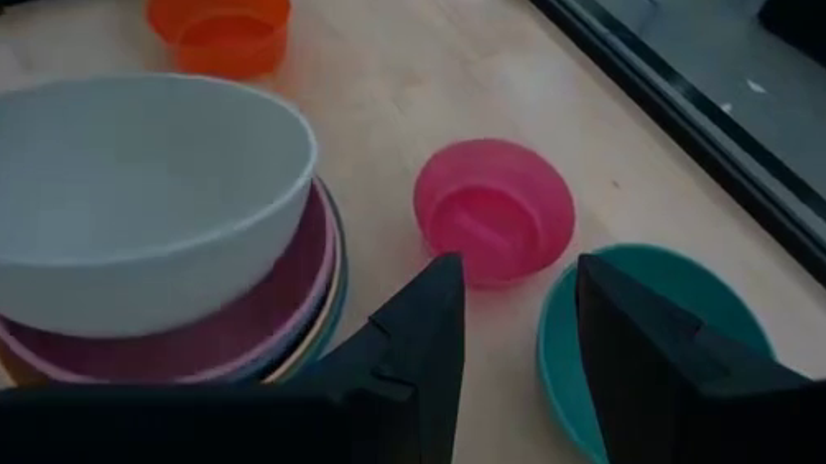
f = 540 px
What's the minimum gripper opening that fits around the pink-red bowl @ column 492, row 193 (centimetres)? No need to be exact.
I'd estimate 11 cm.
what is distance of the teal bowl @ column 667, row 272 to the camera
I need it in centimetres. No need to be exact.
Its depth is about 36 cm.
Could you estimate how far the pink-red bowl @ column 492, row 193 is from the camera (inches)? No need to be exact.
It's about 18 in away.
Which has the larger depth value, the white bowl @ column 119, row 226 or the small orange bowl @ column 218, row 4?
The small orange bowl.
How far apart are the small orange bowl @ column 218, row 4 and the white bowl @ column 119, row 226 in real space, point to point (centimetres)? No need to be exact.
roughly 33 cm
